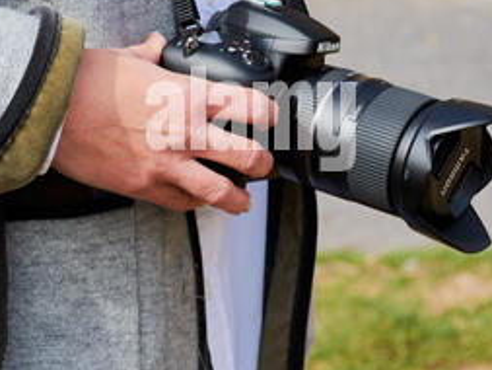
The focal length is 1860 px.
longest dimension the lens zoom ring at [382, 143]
~73 mm
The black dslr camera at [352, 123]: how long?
~217 mm
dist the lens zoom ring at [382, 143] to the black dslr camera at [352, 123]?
~24 mm
